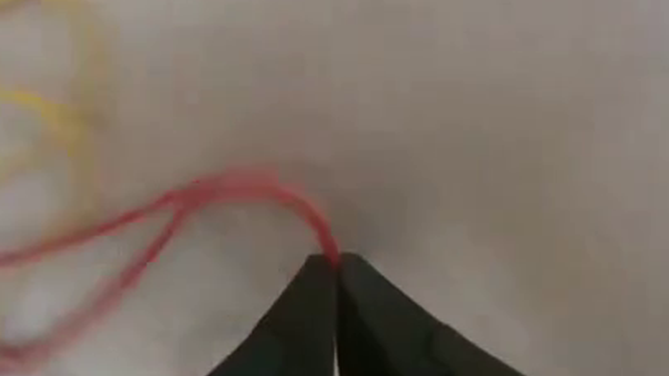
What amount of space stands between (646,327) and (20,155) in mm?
138

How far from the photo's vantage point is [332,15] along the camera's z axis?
100 mm

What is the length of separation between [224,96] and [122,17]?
0.024 metres

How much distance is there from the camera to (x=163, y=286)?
0.368 feet

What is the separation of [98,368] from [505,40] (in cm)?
11.1

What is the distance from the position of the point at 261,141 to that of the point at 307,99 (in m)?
0.012

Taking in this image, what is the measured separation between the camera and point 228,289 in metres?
0.114

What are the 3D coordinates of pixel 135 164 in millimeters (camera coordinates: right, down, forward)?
(-40, -5, 104)

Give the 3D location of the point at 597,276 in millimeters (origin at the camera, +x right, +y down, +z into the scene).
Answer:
(55, 19, 119)

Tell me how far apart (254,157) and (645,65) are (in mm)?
77

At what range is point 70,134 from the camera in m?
0.102

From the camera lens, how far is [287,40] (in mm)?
100

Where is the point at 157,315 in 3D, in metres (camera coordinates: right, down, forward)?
(-0.039, 0.028, 0.114)

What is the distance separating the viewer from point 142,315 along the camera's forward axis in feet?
0.374

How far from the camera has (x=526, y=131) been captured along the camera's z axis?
10.9 cm

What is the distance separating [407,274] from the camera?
0.116 metres

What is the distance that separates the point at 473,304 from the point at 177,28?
0.084 meters

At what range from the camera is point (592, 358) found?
0.125 metres

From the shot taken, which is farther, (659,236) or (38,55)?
(659,236)

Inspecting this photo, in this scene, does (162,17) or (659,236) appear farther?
(659,236)
